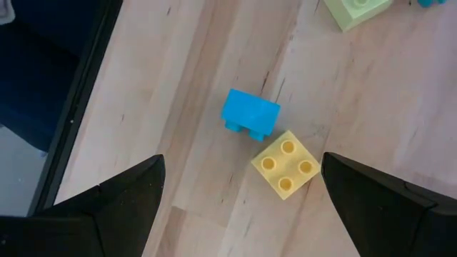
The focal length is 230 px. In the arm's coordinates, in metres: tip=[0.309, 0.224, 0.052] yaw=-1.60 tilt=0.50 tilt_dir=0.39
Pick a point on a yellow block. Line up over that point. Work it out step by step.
Yellow block: at (286, 164)
Going straight down, the gripper lands at: (257, 162)
Gap right in the image ≈ 0.018 m
Gap up in the image ≈ -0.001 m
Image right, in the arm's axes = (cos(yaw), sin(yaw)) = (cos(-1.60), sin(-1.60)) = (-0.029, -1.000)
Image up, in the arm's axes = (-sin(yaw), cos(yaw)) = (1.000, -0.029)
Move = gap right · image right + gap up · image up = 0.018 · (-0.029, -1.000) + (-0.001) · (1.000, -0.029) = (-0.002, -0.018) m
New position = tip + move = (0.309, 0.224) + (-0.002, -0.018) = (0.307, 0.206) m
Distance to move = √((-0.002)² + (-0.018)²) = 0.018 m
Lined up before the move (within 0.02 m)? 0.018 < 0.02, so yes
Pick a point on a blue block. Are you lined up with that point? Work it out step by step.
Blue block: at (250, 113)
Going straight down, the gripper lands at: (257, 162)
Gap right in the image ≈ -0.003 m
Gap up in the image ≈ 0.030 m
Image right, in the arm's axes = (cos(yaw), sin(yaw)) = (cos(-1.60), sin(-1.60)) = (-0.029, -1.000)
Image up, in the arm's axes = (-sin(yaw), cos(yaw)) = (1.000, -0.029)
Move = gap right · image right + gap up · image up = -0.003 · (-0.029, -1.000) + 0.030 · (1.000, -0.029) = (0.030, 0.002) m
New position = tip + move = (0.309, 0.224) + (0.030, 0.002) = (0.339, 0.226) m
Distance to move = √(0.030² + 0.002²) = 0.030 m
Lined up (within 0.02 m)? 0.030 ≥ 0.02, so no
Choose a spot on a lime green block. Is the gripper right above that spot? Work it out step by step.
Lime green block: at (351, 11)
Going straight down, the gripper lands at: (257, 162)
Gap right in the image ≈ 0.060 m
Gap up in the image ≈ 0.094 m
Image right, in the arm's axes = (cos(yaw), sin(yaw)) = (cos(-1.60), sin(-1.60)) = (-0.029, -1.000)
Image up, in the arm's axes = (-sin(yaw), cos(yaw)) = (1.000, -0.029)
Move = gap right · image right + gap up · image up = 0.060 · (-0.029, -1.000) + 0.094 · (1.000, -0.029) = (0.092, -0.063) m
New position = tip + move = (0.309, 0.224) + (0.092, -0.063) = (0.401, 0.161) m
Distance to move = √(0.092² + (-0.063)²) = 0.112 m
Lined up (within 0.02 m)? 0.112 ≥ 0.02, so no
